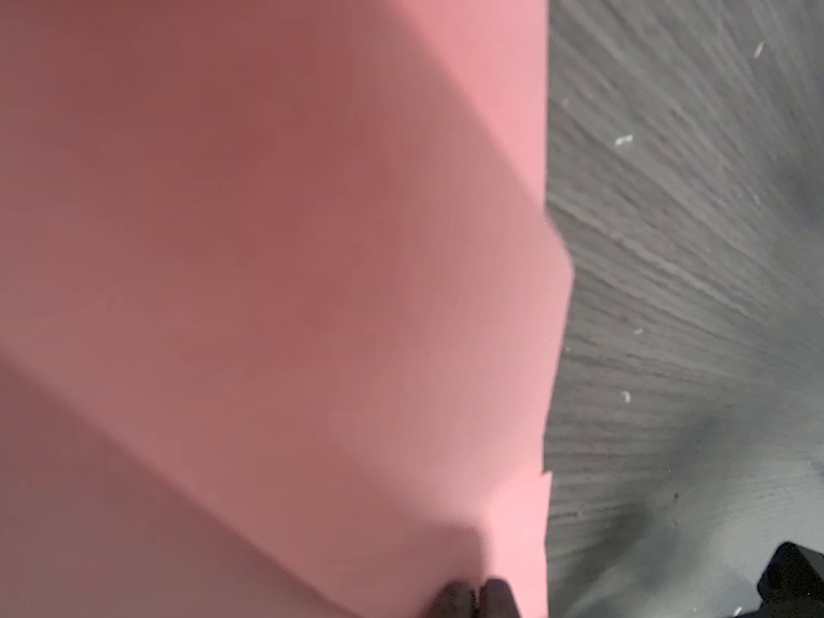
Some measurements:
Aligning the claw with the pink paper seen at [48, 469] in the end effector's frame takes 38 millimetres left and 54 millimetres up.
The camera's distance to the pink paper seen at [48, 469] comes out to 48 millimetres.
